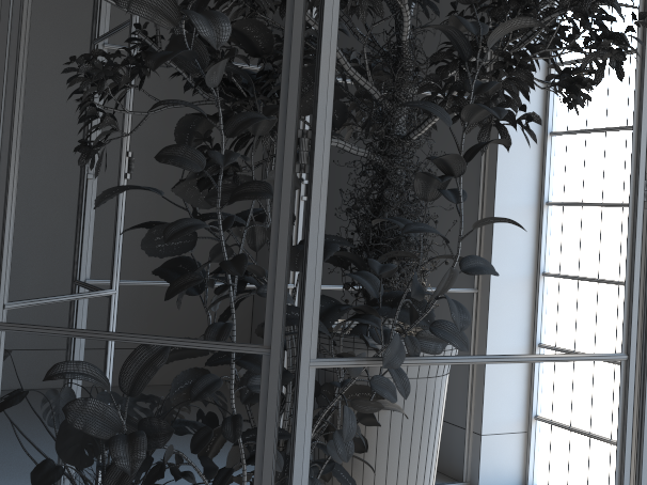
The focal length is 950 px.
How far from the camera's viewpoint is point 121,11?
7.97m

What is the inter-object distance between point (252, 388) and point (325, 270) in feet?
15.3

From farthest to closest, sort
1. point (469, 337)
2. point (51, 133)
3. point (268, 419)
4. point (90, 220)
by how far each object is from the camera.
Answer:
point (51, 133) > point (469, 337) > point (90, 220) > point (268, 419)

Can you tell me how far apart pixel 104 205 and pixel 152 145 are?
65 cm

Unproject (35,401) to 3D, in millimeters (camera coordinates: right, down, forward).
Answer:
(-2155, 1183, 7362)

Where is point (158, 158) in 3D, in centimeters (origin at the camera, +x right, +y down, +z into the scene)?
(-42, -22, 246)

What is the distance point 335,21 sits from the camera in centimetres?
237

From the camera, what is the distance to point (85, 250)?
4.53m

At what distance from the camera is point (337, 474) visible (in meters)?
3.27

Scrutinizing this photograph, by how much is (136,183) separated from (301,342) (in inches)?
236

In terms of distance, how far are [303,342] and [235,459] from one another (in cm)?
96

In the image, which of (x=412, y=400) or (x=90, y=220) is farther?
(x=90, y=220)

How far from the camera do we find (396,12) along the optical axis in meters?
3.27

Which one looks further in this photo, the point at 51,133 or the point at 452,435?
the point at 51,133

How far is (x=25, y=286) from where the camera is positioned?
305 inches

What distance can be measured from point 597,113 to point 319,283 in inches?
132

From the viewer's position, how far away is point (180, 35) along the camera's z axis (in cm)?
243

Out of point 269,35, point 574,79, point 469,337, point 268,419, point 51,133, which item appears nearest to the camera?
point 268,419

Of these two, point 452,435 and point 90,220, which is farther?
point 452,435

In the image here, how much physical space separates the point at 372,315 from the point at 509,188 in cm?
275

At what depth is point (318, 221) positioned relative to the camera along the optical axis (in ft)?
7.74

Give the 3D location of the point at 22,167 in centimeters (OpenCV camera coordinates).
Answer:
(-239, -61, 770)

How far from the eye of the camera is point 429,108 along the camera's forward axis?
2.40m
